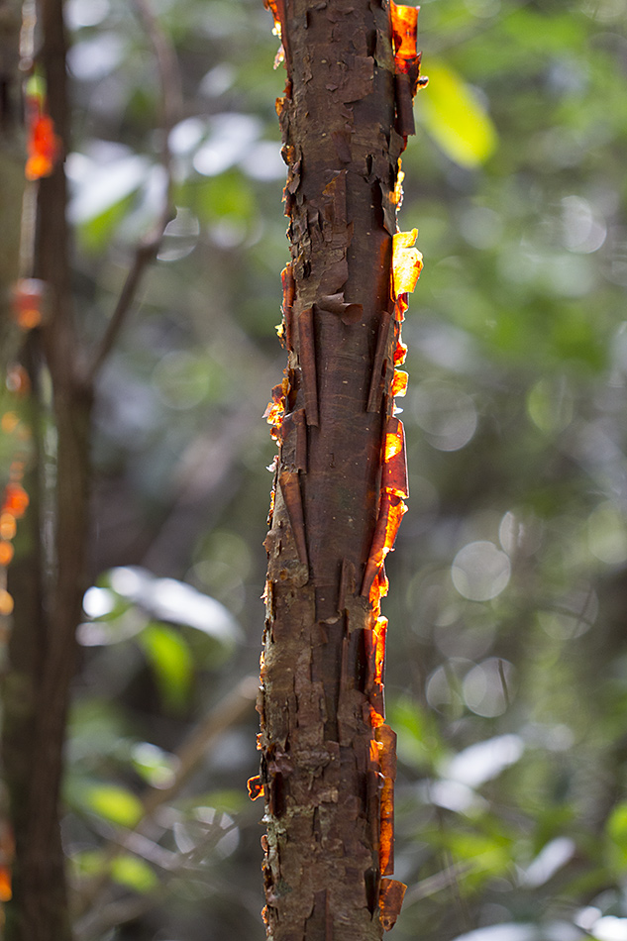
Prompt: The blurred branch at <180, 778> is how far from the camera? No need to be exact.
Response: 1179 mm

